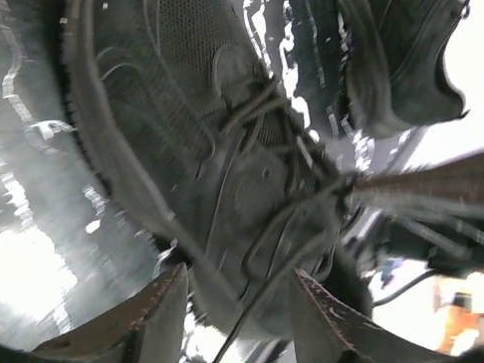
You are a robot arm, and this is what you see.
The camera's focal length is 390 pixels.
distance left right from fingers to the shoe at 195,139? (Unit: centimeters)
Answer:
left: 2.3 cm
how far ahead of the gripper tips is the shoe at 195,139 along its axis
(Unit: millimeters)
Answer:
74 mm
